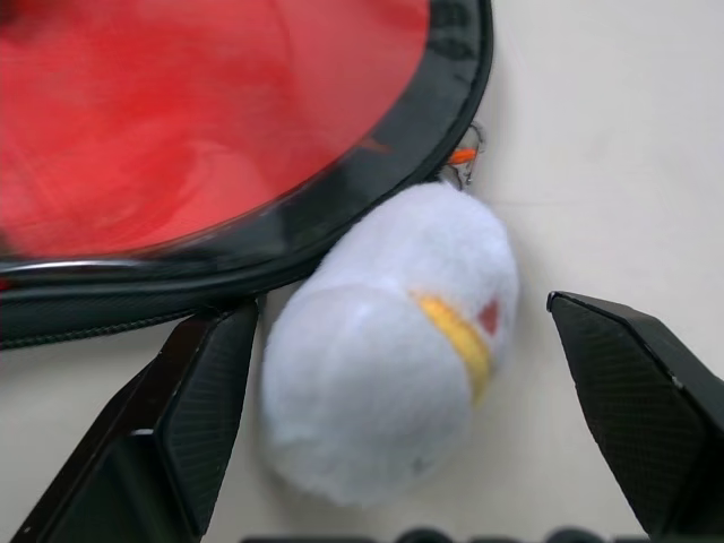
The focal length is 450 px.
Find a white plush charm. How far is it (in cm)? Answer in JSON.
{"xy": [385, 351], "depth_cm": 7.4}
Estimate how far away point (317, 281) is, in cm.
8.1
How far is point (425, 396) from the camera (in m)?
0.07
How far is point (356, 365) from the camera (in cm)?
7.3
